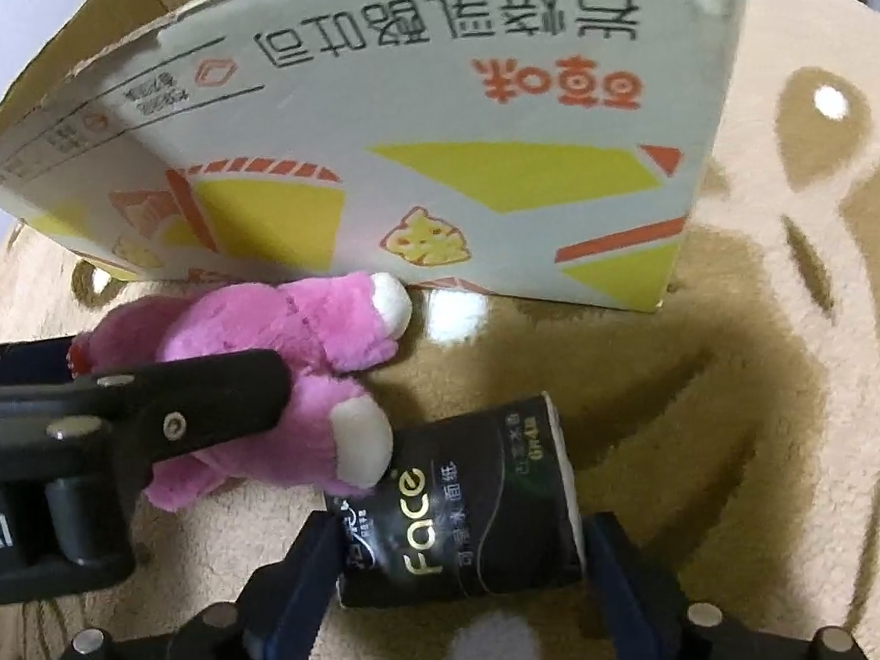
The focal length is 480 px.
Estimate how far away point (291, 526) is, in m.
0.14
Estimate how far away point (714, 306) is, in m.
0.13
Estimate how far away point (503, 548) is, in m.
0.11
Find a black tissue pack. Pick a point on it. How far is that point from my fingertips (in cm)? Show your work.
Where the fingertips would meet: at (466, 529), depth ≈ 12.9 cm
Black tissue pack: at (464, 504), depth ≈ 11.1 cm
Ahead = object depth − fingertip depth = 11.1 − 12.9 = -1.8 cm
Right of the fingertips ≈ -0.1 cm
Down from the fingertips ≈ -1.1 cm
Straight-line distance = √(ahead² + right² + down²) = √((-1.8)² + (-0.1)² + (-1.1)²) = 2.1 cm
